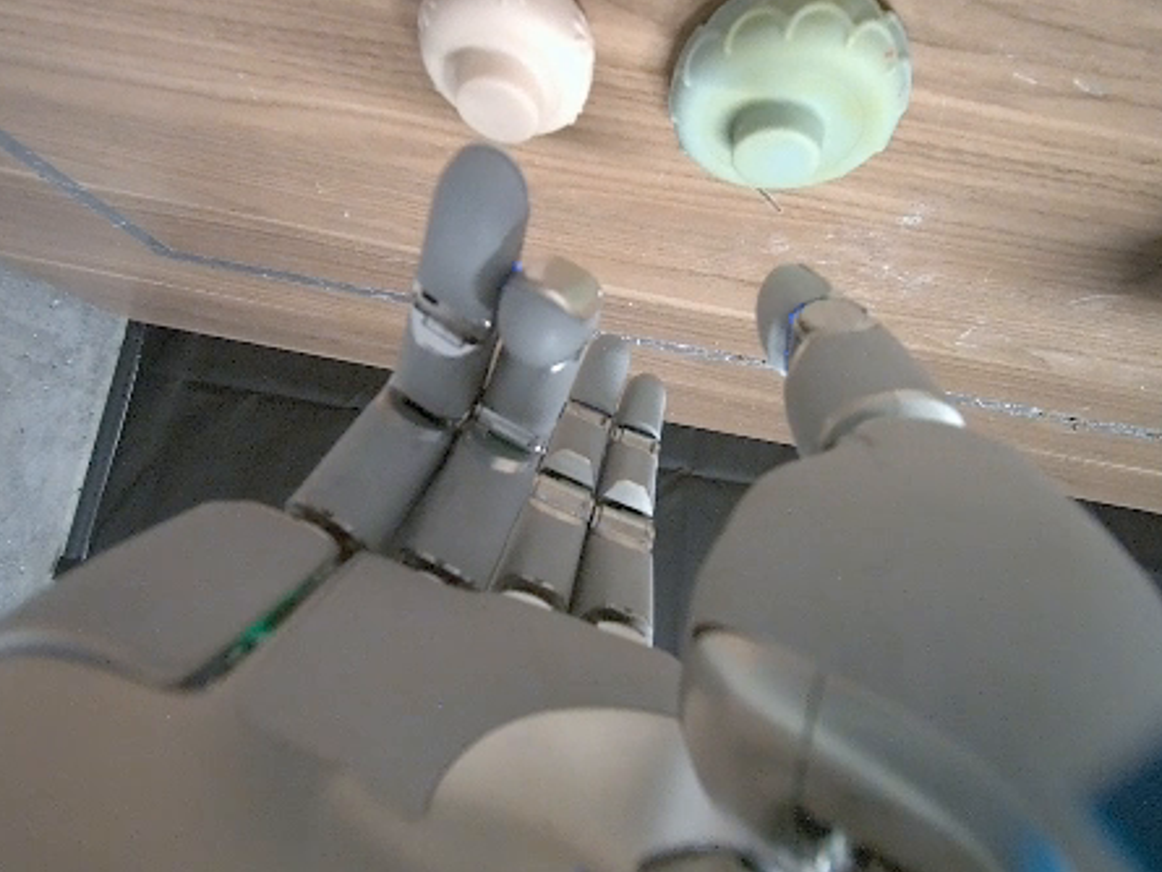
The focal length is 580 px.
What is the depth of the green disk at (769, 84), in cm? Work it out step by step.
True span ≈ 6.1 cm
Edge pixels: (672, 84), (910, 84)
Span in the image = 910 − 672 = 238 px
Depth = focal length × true span ÷ span in the image = 580 × 6.1 ÷ 238 = 14.9 cm
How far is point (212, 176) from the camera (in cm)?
29.3
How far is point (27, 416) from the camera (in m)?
0.583
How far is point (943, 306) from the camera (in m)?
0.288
